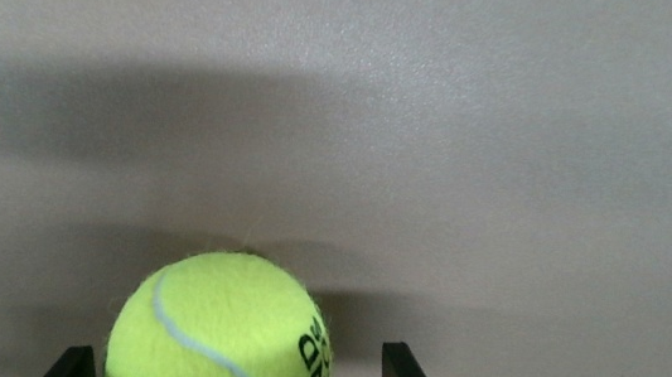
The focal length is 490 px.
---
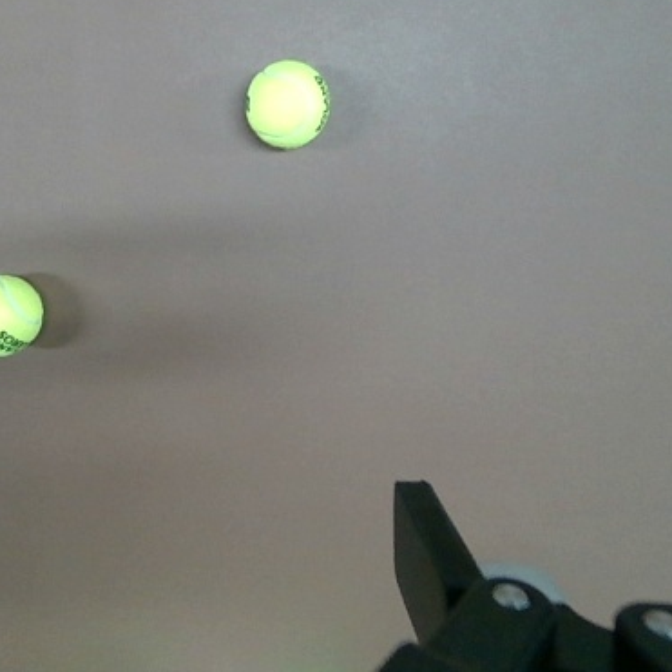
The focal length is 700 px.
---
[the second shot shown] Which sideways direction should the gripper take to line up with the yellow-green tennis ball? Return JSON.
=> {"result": "left"}
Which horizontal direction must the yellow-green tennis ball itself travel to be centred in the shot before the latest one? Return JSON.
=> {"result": "right"}
